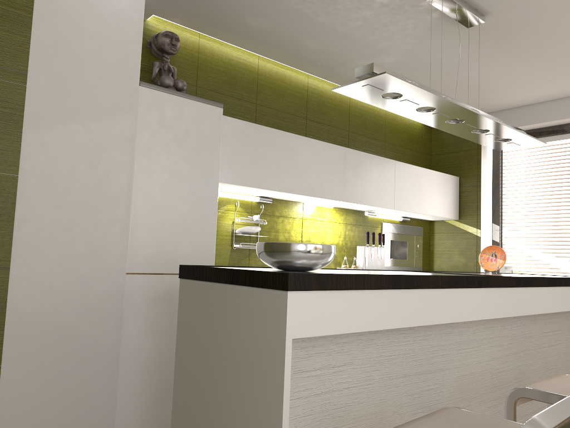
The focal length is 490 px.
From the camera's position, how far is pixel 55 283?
2311 millimetres

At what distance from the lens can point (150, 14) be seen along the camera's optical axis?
10.2ft

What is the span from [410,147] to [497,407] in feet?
9.53

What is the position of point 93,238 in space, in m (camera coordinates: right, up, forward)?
(-0.95, -0.12, 2.43)

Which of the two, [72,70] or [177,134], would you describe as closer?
[72,70]

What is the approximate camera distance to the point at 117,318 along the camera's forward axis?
2.50m

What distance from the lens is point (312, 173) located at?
363 cm

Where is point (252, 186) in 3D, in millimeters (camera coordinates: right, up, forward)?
(-215, 178, 3263)

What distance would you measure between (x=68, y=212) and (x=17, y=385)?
800 millimetres

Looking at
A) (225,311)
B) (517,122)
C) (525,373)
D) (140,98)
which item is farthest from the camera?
(517,122)

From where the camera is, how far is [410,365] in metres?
2.20

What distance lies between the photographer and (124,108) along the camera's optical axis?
8.42 feet

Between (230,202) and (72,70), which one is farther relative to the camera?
(230,202)

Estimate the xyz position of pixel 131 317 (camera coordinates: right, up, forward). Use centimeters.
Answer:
(-79, -54, 255)

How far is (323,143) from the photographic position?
12.2 ft

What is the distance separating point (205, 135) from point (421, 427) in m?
2.04

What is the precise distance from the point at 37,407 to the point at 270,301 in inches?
56.2

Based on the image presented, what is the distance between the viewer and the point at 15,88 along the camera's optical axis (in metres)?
2.23

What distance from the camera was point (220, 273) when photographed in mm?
1746

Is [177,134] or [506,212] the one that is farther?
[506,212]

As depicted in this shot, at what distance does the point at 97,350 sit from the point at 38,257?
1.77ft

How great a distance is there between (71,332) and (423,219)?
3.74 meters

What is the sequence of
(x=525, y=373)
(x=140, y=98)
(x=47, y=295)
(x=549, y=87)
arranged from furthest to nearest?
(x=549, y=87), (x=525, y=373), (x=140, y=98), (x=47, y=295)
